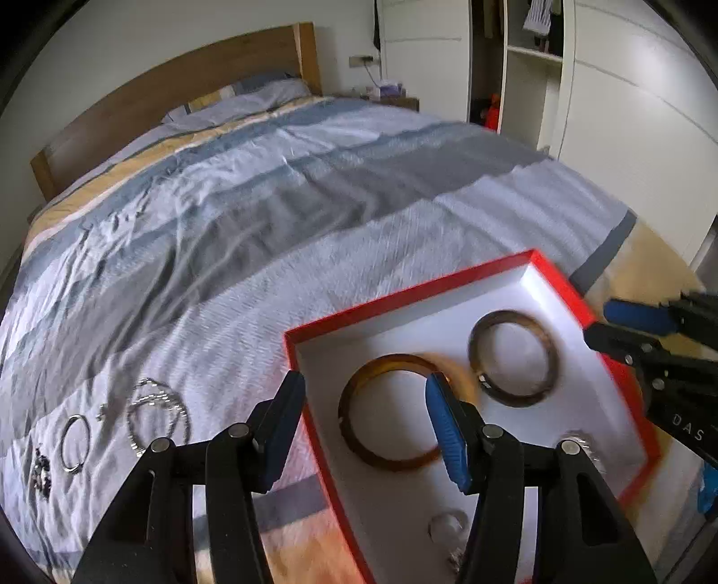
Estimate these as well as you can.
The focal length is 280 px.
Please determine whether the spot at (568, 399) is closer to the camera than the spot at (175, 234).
Yes.
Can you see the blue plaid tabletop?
No.
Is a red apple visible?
No.
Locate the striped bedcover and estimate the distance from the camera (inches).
(269, 215), 12.4in
